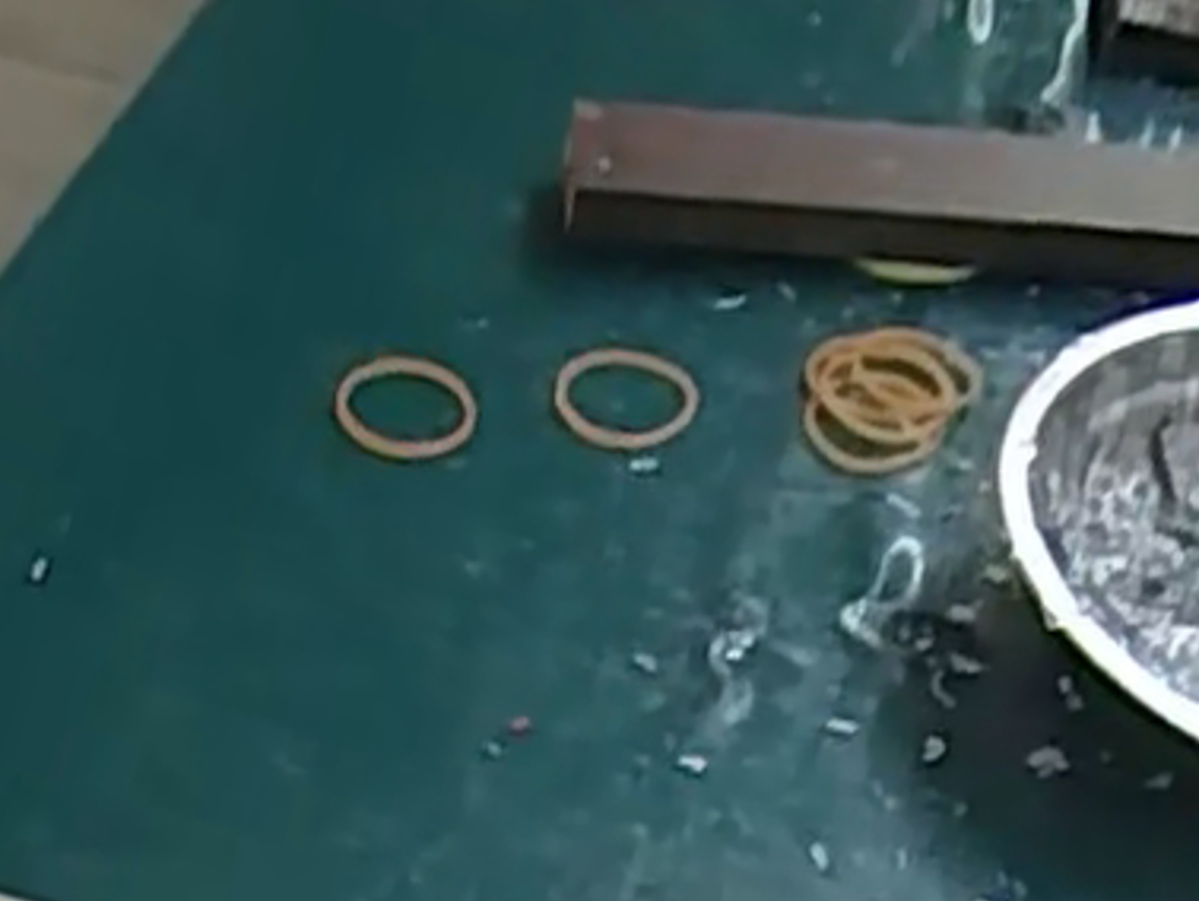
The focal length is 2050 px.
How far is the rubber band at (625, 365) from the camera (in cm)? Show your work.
Opposite edges: (550, 400), (701, 400)
True span ≈ 3.3 cm
Apparent span = 701 - 550 = 151 px
Depth = focal length · true span / apparent span = 2050 · 3.3 / 151 = 44.8 cm
